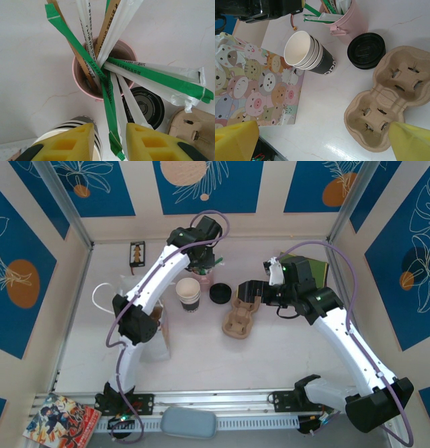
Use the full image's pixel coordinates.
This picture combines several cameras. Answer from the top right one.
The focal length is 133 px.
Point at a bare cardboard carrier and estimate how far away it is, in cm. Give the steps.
Location: (389, 100)
Edge pixels: (360, 144), (425, 51)
Span in the image = √((425 - 360)² + (144 - 51)²) = 113 px
Real span ≈ 21.1 cm
Distance = focal length × real span / span in the image = 133 × 21.1 / 113 = 24.8 cm
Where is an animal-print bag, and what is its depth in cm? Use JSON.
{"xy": [258, 90], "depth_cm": 33.2}
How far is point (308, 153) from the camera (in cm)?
39.9
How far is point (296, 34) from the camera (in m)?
0.328
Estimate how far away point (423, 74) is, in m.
0.259
